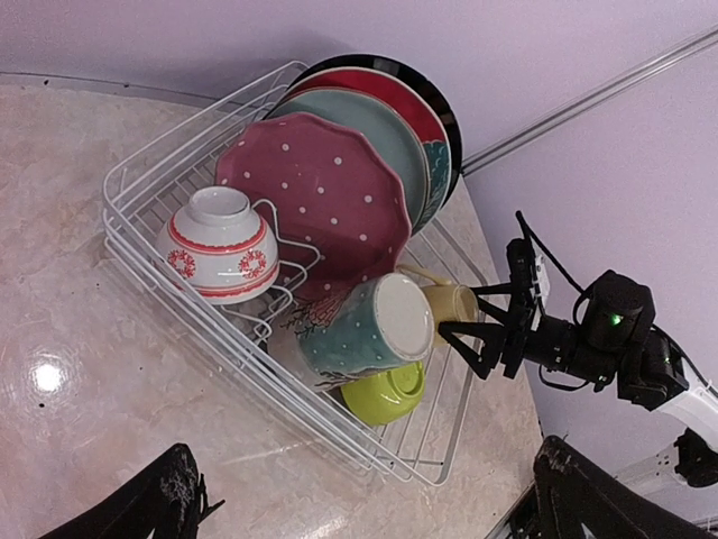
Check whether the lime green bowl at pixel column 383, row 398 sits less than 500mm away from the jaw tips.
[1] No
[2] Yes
[2]
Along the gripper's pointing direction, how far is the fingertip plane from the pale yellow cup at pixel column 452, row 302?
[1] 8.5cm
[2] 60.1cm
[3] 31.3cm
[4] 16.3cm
[3]
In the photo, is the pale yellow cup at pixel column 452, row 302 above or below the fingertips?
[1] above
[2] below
[1]
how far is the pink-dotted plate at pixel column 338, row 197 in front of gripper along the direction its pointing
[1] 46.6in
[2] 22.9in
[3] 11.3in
[3]
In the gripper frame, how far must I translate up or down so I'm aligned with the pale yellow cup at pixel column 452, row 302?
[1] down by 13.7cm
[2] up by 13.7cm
[1]
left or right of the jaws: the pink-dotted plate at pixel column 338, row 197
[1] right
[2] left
[2]
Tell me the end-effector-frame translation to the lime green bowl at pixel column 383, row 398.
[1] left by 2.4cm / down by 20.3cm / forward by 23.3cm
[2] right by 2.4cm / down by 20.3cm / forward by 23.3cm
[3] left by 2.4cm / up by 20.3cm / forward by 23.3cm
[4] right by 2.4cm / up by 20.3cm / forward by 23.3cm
[2]
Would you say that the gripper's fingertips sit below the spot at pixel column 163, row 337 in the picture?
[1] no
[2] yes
[2]
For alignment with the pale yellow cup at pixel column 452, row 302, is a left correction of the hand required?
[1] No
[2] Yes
[1]
